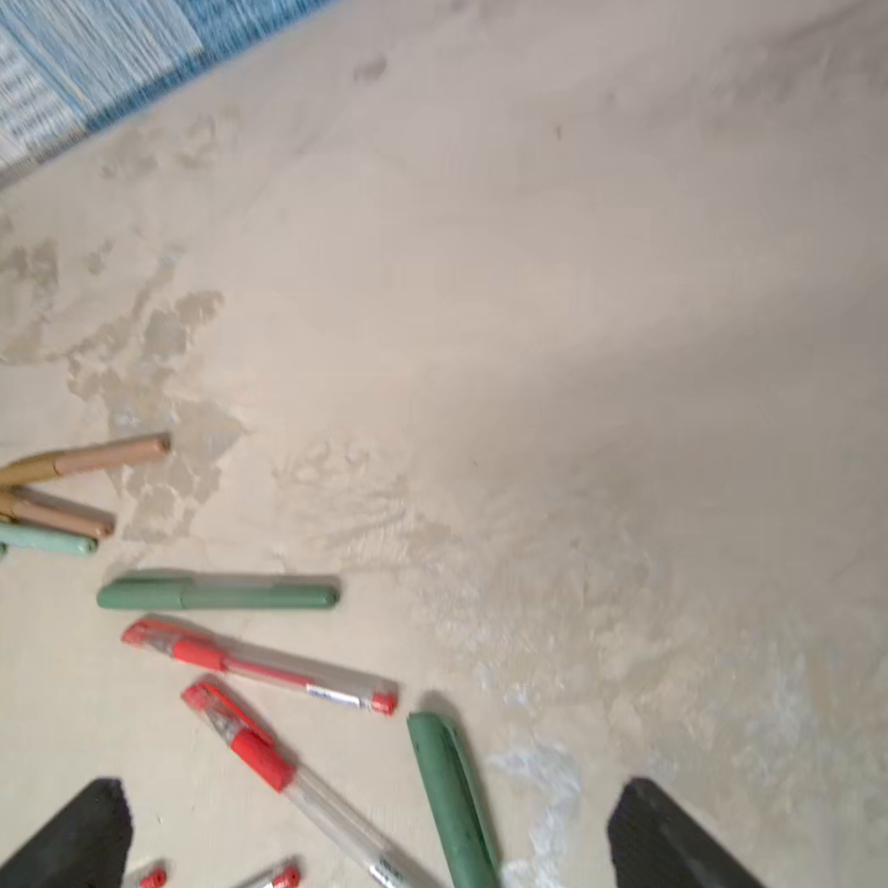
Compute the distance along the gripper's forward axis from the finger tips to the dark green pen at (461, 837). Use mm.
66
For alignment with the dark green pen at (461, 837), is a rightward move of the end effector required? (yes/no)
yes
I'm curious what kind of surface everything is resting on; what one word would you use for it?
Concrete
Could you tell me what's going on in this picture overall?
Several pens in red, green, tan and pale mint lie scattered over a worn, beige surface, mostly toward the lower left. A blue and white woven-looking material pokes into the top left corner. Two dark gripper tips show at the bottom edge, and much of the right side is bare.
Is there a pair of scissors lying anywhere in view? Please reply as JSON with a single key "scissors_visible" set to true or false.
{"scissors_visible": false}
